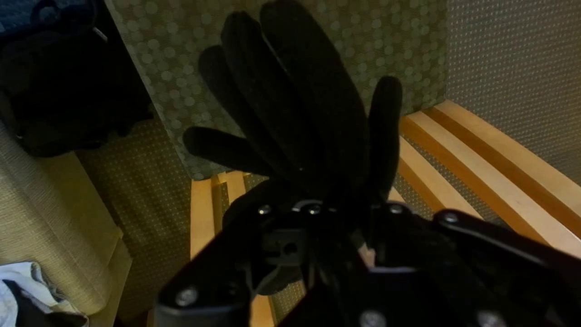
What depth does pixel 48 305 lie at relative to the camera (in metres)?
0.797

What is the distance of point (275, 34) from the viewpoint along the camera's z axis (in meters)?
0.148

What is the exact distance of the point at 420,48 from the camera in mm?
505

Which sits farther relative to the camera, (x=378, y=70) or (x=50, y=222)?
(x=50, y=222)

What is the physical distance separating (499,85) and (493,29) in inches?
9.58

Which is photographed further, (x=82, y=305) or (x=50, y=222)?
(x=82, y=305)

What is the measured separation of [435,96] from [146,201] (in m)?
1.082

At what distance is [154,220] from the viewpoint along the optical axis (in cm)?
129.7

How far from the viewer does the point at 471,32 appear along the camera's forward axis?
1.247 meters

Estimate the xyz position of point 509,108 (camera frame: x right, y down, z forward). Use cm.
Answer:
(93.9, -24.2, 144.7)

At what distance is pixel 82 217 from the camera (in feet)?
3.099

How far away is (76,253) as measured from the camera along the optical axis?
839 mm

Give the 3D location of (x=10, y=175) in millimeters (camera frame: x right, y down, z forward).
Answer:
(-595, 22, 702)

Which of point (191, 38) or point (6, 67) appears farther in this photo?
point (6, 67)

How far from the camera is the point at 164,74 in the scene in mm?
444

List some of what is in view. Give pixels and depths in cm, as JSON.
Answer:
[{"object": "dark bag", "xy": [68, 91], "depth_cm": 79.9}]

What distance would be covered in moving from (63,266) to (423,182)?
33.08 inches

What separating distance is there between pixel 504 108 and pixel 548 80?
216mm
